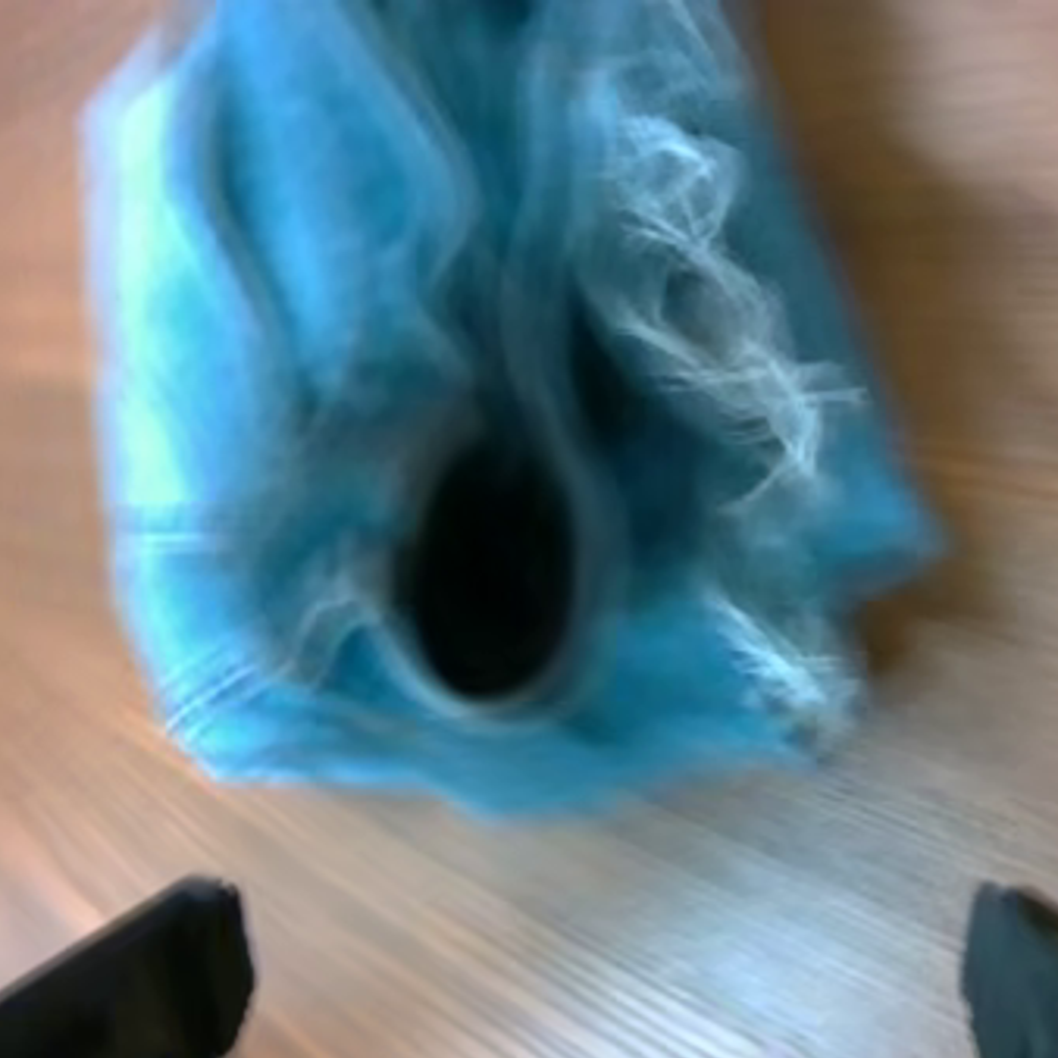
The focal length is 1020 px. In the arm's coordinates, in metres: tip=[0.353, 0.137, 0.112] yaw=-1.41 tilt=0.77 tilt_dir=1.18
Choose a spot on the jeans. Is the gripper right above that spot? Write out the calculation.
Jeans: at (464, 411)
Going straight down, the gripper lands at: (1026, 725)
Offset right in the picture ≈ -0.082 m
Offset up in the picture ≈ 0.057 m
Picture right, in the arm's axes = (cos(yaw), sin(yaw)) = (cos(-1.41), sin(-1.41)) = (0.160, -0.987)
Picture up, in the arm's axes = (-sin(yaw), cos(yaw)) = (0.987, 0.160)
Move = offset right × picture right + offset up × picture up = -0.082 × (0.160, -0.987) + 0.057 × (0.987, 0.160) = (0.043, 0.090) m
Goal = tip + move = (0.353, 0.137) + (0.043, 0.090) = (0.396, 0.227) m
Length of the move = √(0.043² + 0.090²) = 0.100 m
Lined up (within 0.02 m)? 0.100 ≥ 0.02, so no
